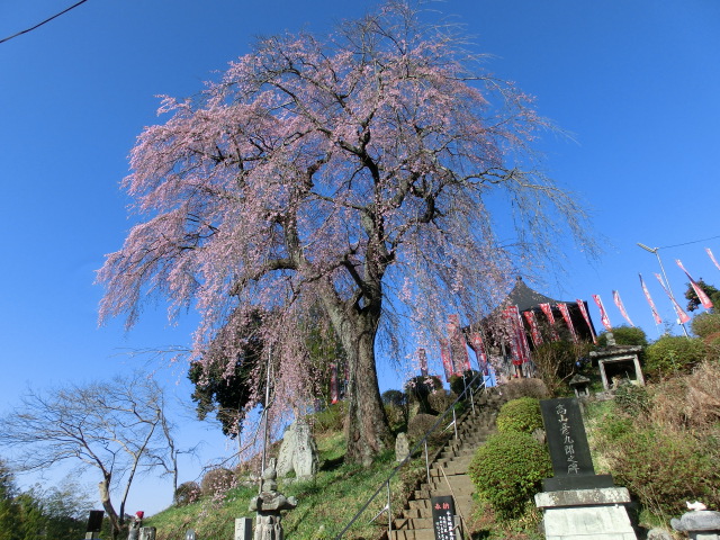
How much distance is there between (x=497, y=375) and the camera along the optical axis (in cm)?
1478

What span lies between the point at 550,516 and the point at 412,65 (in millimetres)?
8040

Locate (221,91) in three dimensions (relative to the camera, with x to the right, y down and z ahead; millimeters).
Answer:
(-2921, -3748, 10023)

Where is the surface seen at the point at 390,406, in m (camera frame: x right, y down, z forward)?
(1.16, 5.12, 17.88)

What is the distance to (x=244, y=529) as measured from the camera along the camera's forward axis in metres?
7.80

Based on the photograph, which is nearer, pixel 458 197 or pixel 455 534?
pixel 455 534

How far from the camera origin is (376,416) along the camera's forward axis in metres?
9.89

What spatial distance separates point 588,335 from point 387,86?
15.1 m

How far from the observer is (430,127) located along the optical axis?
959cm

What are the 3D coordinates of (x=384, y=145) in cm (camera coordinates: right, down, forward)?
(53, -272, 1044)

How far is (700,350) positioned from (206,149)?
1201 cm

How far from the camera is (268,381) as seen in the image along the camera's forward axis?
32.1 feet

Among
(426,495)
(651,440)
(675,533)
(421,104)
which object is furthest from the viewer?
(421,104)

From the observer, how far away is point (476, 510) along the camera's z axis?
23.6 ft

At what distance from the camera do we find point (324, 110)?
10.5 metres

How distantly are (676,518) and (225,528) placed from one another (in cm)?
835

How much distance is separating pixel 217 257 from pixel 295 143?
119 inches

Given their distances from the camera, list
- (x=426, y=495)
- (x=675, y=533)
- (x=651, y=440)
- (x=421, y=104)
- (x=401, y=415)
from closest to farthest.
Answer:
(x=675, y=533) → (x=651, y=440) → (x=426, y=495) → (x=421, y=104) → (x=401, y=415)

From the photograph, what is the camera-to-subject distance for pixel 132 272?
11289 mm

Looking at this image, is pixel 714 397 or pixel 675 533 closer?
pixel 675 533

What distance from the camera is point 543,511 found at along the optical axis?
223 inches

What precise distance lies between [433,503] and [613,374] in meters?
9.43
